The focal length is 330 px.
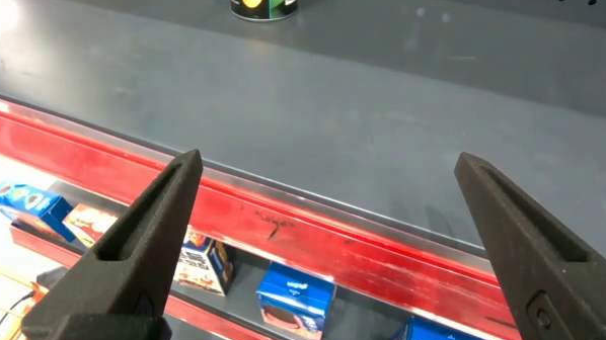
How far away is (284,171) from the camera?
188 millimetres

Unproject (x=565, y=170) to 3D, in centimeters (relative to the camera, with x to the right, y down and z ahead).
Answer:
(15.3, 0.0, 19.0)

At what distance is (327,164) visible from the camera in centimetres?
19.2

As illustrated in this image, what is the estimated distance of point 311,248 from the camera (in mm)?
183

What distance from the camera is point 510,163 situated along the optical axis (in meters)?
0.193

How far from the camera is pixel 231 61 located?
25.2 cm

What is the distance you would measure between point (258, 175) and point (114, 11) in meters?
0.231

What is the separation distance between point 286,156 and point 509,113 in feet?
0.503

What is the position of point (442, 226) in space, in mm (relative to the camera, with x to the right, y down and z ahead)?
(71, 29, 167)

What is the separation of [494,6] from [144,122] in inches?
14.48

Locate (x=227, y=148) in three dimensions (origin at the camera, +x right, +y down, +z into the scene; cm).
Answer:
(-4.5, -1.3, 19.9)

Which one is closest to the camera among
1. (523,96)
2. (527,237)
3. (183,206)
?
(527,237)

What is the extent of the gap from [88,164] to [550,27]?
1.319 ft

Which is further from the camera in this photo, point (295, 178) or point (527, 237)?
point (295, 178)

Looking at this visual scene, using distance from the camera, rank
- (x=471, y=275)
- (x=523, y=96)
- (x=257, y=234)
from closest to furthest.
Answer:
(x=471, y=275) < (x=257, y=234) < (x=523, y=96)

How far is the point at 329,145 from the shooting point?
20.0 cm

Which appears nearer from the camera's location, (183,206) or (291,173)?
(183,206)

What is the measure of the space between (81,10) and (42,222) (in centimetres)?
36.9

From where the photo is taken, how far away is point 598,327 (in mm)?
61

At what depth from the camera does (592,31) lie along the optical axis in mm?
300

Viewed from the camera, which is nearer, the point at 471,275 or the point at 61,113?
the point at 471,275

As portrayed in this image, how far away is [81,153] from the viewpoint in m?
0.212
